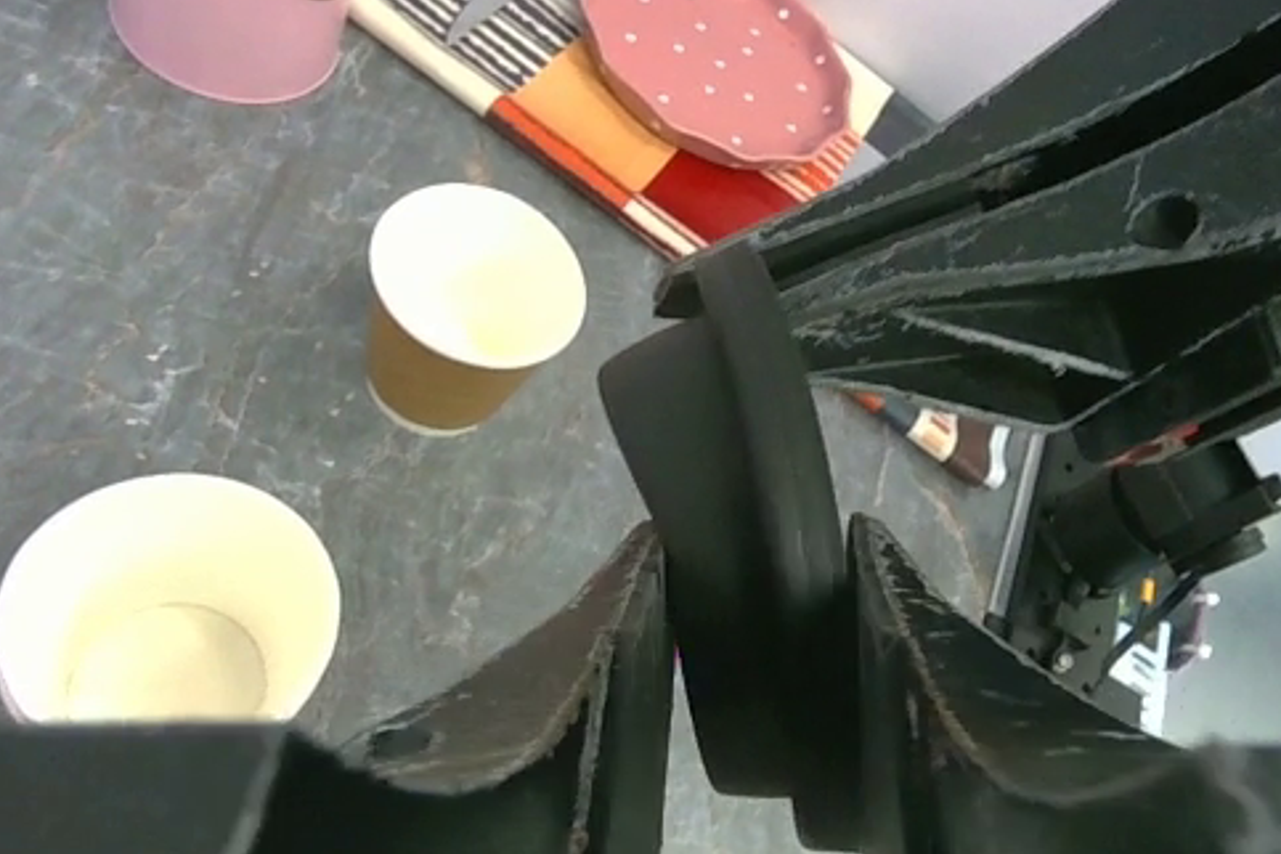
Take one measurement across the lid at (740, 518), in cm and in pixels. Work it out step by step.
True size ≈ 7.4 cm
Endpoints: (685, 321), (833, 850)
Size in the image = √((833 − 685)² + (850 − 321)²) = 549 px
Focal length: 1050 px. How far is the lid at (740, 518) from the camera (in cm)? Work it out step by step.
Depth = focal length × true size ÷ size in the image = 1050 × 7.4 ÷ 549 = 14.2 cm
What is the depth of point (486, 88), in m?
0.577
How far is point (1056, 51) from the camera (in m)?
0.155
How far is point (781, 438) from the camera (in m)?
0.129
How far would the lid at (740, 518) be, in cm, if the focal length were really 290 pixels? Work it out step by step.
Depth = focal length × true size ÷ size in the image = 290 × 7.4 ÷ 549 = 3.9 cm
